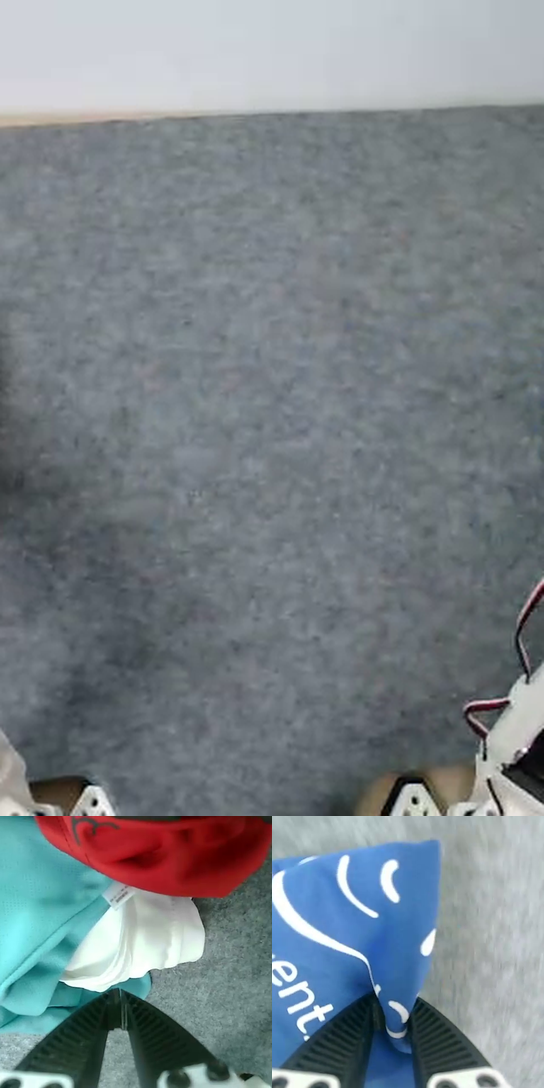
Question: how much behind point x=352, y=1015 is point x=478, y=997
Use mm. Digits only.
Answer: 104

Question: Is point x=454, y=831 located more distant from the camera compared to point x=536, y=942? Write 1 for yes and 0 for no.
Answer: 0

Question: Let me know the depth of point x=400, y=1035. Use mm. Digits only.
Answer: 126

